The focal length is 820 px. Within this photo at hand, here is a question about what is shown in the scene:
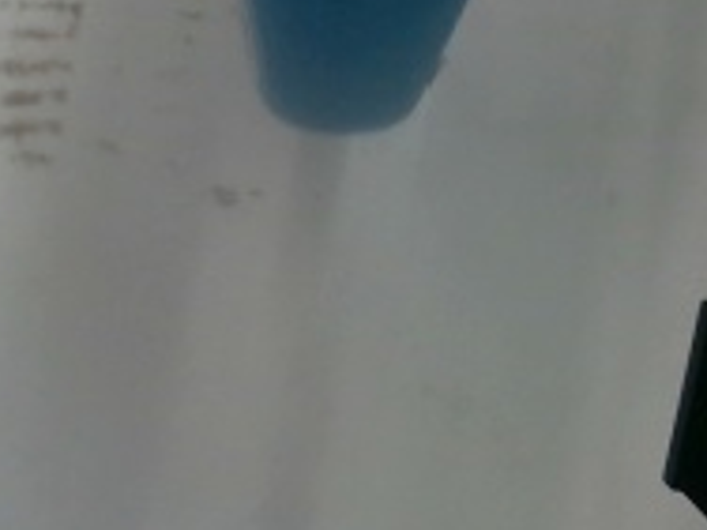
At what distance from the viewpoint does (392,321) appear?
0.880 feet

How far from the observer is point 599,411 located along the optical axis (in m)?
0.268

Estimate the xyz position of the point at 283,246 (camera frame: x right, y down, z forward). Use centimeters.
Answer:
(-2.4, -0.6, 27.0)

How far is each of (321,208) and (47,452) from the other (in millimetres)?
121

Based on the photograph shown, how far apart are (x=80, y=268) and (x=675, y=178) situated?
194 millimetres

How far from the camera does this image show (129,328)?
0.262 meters

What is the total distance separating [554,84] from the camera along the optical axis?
28.5 cm

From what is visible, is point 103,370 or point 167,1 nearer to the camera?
point 103,370

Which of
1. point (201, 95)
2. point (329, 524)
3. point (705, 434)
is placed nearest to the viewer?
point (705, 434)

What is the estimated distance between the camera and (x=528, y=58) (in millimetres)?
285

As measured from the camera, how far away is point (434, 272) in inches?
10.70

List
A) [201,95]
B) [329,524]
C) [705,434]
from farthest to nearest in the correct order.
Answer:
1. [201,95]
2. [329,524]
3. [705,434]

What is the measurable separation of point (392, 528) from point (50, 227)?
14.9 cm

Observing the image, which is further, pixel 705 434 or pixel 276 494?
pixel 276 494

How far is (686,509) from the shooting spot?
0.870 feet

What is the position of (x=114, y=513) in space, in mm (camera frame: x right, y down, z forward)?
(-77, 80, 252)

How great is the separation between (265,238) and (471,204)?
68mm

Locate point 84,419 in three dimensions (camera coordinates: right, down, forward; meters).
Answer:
(-0.088, 0.051, 0.256)

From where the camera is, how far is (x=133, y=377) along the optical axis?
25.9cm

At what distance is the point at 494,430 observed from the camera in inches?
10.42

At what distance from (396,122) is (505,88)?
0.127ft

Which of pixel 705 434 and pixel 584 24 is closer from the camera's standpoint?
pixel 705 434

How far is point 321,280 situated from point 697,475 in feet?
0.585
